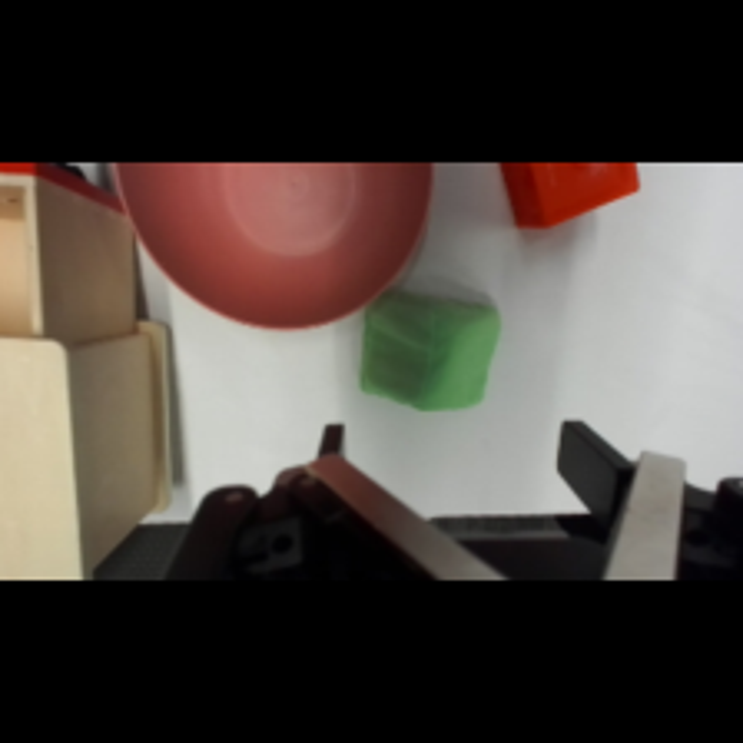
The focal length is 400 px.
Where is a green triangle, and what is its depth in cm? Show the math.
Location: (432, 349)
Edge pixels: (365, 343), (489, 363)
Apparent size = √((489 − 365)² + (363 − 343)²) = 126 px
Actual size ≈ 8.8 cm
Depth = focal length × actual size ÷ apparent size = 400 × 8.8 ÷ 126 = 27.9 cm
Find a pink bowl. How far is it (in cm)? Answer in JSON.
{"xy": [273, 233], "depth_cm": 28.3}
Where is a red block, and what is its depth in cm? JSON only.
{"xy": [568, 187], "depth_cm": 22.7}
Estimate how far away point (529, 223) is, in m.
0.261
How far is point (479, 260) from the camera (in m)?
0.293
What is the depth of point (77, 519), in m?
0.217
